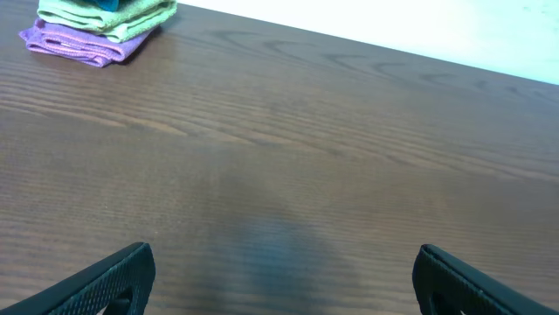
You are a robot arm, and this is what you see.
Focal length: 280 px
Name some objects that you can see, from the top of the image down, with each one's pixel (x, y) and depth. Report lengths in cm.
light green cloth: [134, 17]; 37.4 cm
purple cloth: [91, 49]; 34.5 cm

